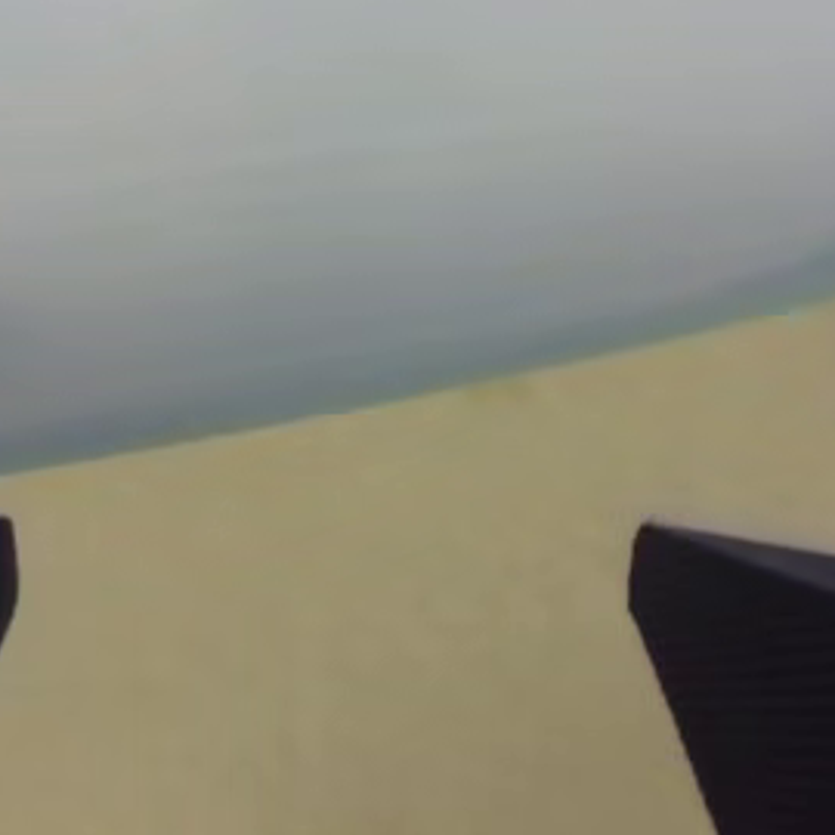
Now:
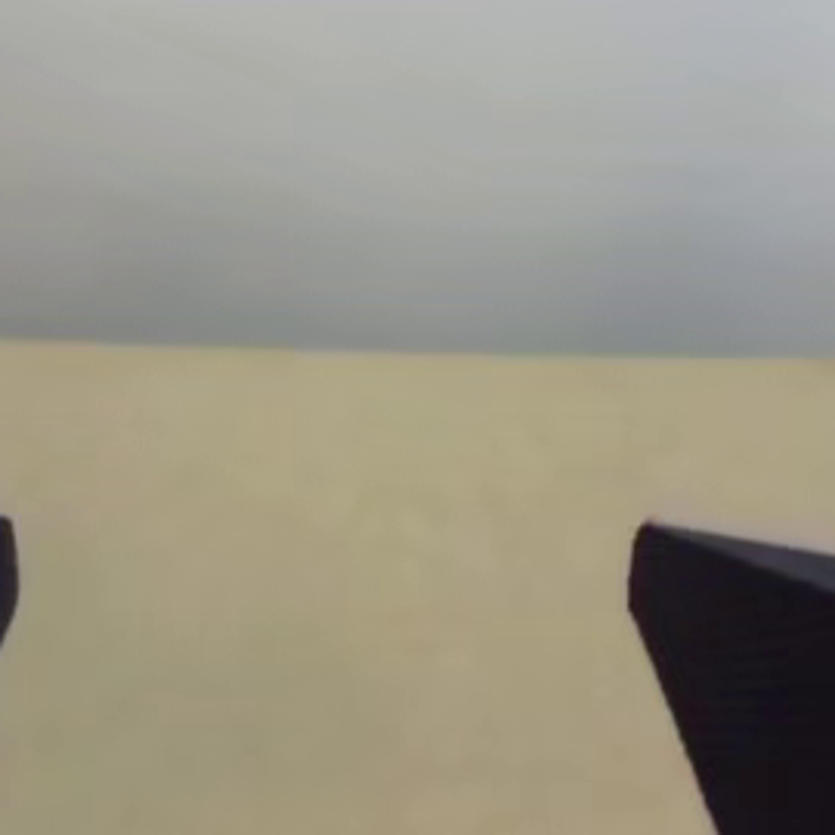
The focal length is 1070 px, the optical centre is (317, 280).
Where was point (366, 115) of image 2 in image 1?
out of view
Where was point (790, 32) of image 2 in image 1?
[448, 57]
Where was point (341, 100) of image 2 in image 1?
out of view
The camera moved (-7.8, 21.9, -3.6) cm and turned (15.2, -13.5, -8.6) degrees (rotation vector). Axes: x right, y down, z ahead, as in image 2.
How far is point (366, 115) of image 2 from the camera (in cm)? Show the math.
Same point in image 1: out of view, so can't triangulate
Depth ≈ 66.2 cm
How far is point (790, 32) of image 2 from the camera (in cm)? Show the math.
Same point in image 1: (448, 57)
Lens distortion: too large to triangulate
Depth ≈ 64.4 cm
